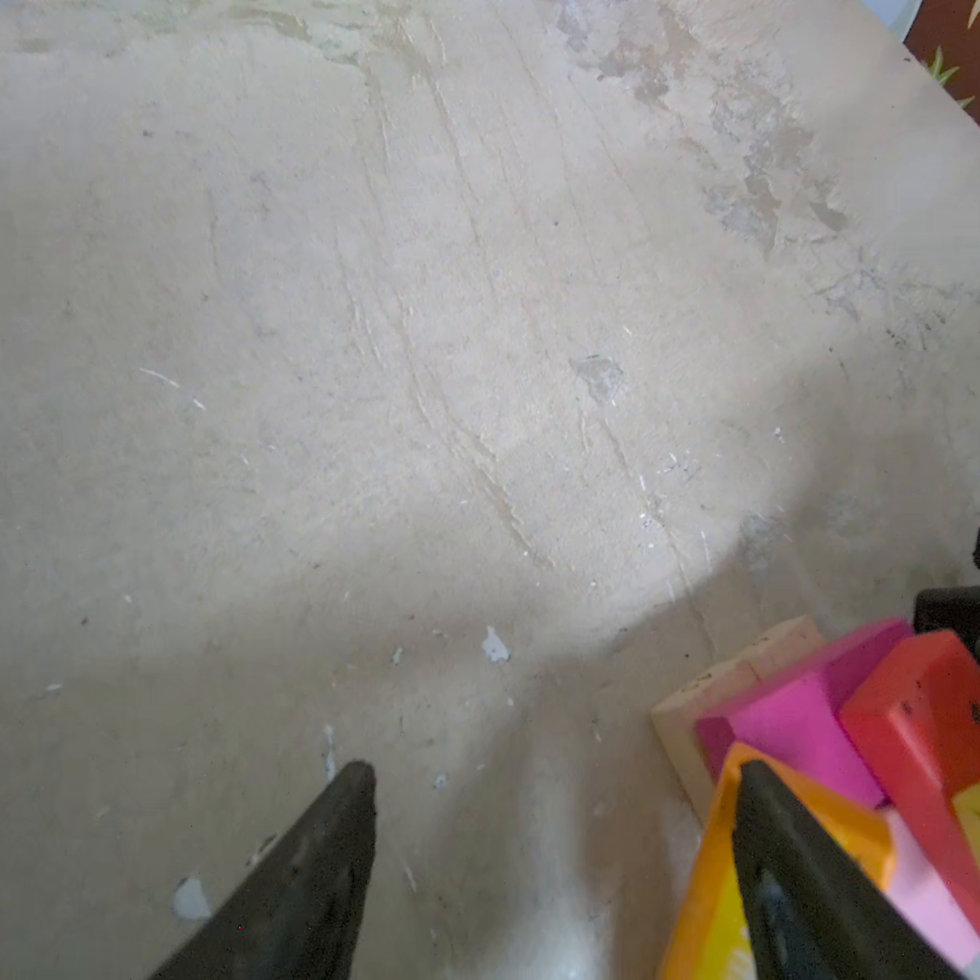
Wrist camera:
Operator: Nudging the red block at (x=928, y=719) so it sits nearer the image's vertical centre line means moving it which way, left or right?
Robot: Left
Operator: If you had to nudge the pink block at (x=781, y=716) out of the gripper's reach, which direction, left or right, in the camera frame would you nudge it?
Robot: Right
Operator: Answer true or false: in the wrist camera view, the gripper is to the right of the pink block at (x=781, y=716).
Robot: False
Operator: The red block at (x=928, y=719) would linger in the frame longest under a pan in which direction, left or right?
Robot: Right
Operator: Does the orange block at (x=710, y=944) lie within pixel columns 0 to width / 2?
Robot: No
